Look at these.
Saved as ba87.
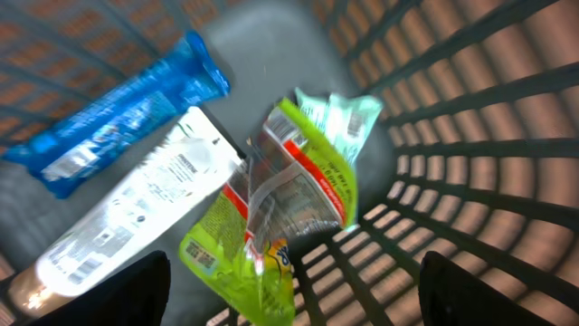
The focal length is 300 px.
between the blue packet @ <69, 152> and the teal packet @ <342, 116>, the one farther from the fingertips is the blue packet.
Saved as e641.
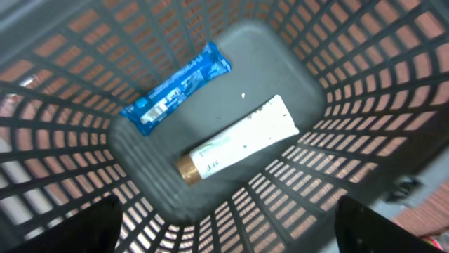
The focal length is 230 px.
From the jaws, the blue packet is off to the left as seen in the photo.
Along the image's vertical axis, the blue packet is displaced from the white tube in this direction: up.
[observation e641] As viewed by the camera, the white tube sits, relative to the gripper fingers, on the right.
